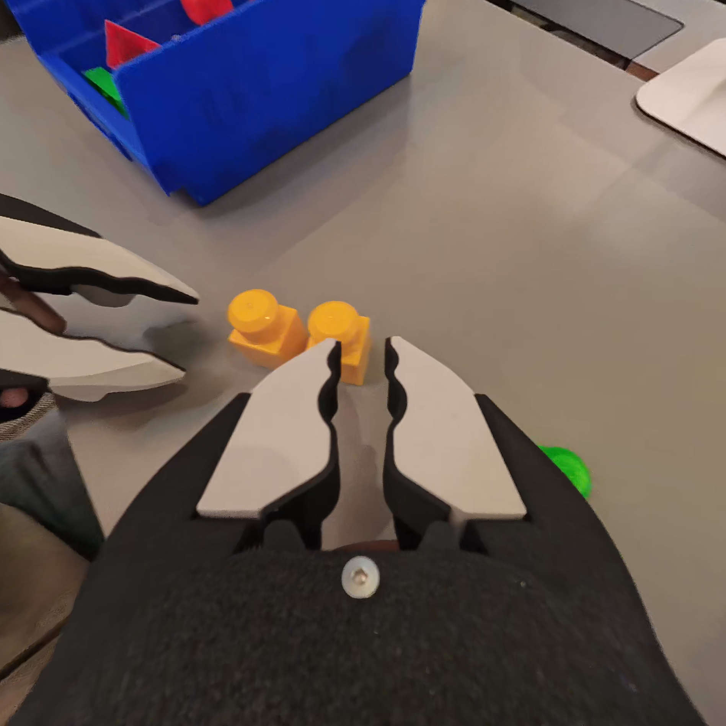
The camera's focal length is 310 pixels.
Estimate the camera's range to the point at 634,476. [millimeters]
178
From where this photo was taken, how far away is the point at 256,96 in millimeters?
234
Need depth of the point at 687,275 from the camera. [millimeters]
223
Please tell me the depth of the point at 644,6 as seen from the camera. [millimeters]
351
Not the pixel distance, the real one: how far is the point at 245,511 from the point at 62,98 in millimeters?
522
Depth order question: does the point at 524,75 come after the point at 245,511 going away from the camera? Yes or no?
yes
